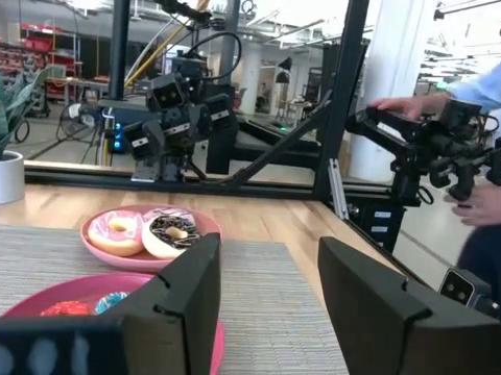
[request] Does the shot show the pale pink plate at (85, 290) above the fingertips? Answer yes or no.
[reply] No
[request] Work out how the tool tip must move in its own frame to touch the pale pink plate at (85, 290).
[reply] 16.7 centimeters left / 14.9 centimeters down / 18.0 centimeters forward
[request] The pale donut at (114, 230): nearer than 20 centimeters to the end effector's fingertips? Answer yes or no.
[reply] No
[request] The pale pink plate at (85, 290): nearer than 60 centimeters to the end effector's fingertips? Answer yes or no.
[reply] Yes
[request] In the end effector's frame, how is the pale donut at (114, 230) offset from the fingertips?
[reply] 17.8 centimeters left / 14.1 centimeters down / 29.3 centimeters forward
